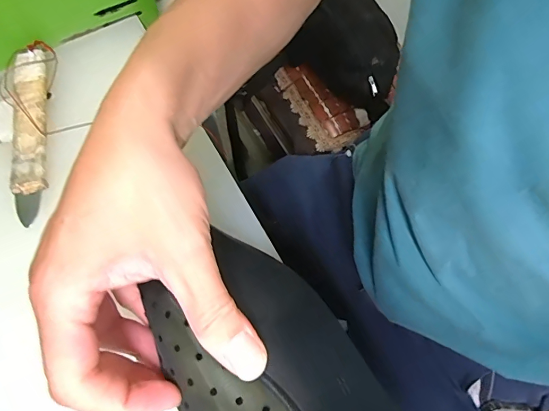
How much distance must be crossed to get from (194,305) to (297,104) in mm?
503

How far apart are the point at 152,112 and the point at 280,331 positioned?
133mm

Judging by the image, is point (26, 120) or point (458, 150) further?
point (26, 120)

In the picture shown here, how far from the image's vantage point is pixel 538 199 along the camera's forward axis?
8.86 inches

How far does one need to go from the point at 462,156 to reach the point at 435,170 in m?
0.019

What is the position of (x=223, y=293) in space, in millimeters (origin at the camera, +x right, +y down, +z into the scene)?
(-25, 42, 194)

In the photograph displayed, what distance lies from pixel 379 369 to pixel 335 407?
22.3 cm

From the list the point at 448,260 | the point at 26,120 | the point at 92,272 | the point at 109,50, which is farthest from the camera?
the point at 109,50

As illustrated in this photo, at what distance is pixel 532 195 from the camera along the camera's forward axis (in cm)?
22.6

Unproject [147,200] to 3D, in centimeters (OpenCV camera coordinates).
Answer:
(-5.7, -0.2, 18.2)

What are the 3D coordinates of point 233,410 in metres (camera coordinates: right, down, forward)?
(-0.020, 0.098, 0.195)

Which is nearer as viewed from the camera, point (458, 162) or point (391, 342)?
point (458, 162)

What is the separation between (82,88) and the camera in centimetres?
40.0

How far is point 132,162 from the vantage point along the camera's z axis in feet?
0.604

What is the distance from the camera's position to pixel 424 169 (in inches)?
9.81

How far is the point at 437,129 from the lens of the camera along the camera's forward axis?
0.231 metres

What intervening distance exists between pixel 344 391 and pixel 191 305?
93 millimetres

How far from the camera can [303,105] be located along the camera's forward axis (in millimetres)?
636

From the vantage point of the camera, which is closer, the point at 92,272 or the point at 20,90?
the point at 92,272

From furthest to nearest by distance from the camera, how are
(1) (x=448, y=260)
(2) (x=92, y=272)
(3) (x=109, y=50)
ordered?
(3) (x=109, y=50)
(1) (x=448, y=260)
(2) (x=92, y=272)

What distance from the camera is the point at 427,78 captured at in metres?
0.230

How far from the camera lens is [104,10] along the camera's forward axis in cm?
37.8
